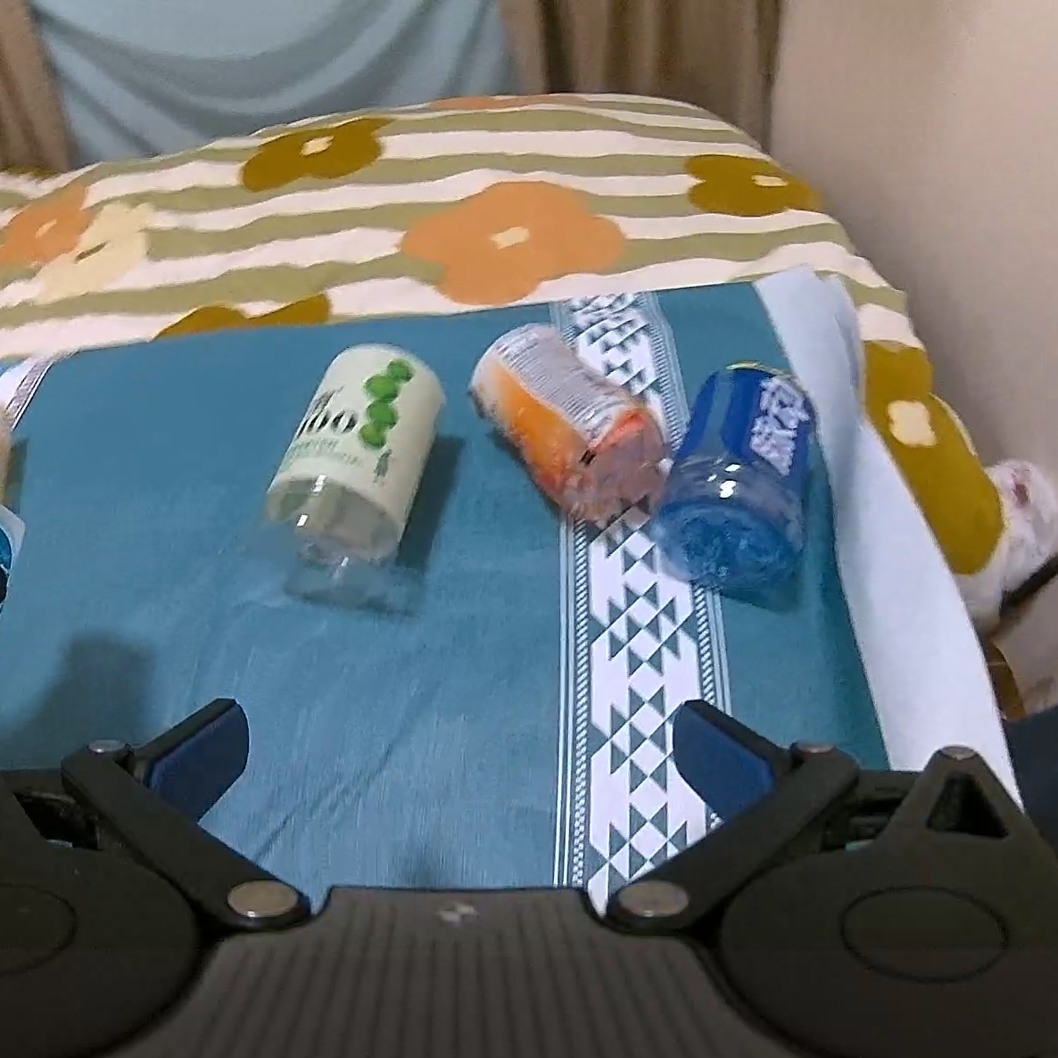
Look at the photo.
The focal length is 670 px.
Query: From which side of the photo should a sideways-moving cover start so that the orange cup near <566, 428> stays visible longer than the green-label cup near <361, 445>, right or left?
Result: left
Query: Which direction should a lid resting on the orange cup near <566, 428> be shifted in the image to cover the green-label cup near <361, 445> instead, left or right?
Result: left
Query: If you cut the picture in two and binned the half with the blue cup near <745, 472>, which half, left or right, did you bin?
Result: right
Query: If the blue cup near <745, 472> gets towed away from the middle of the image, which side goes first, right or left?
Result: right
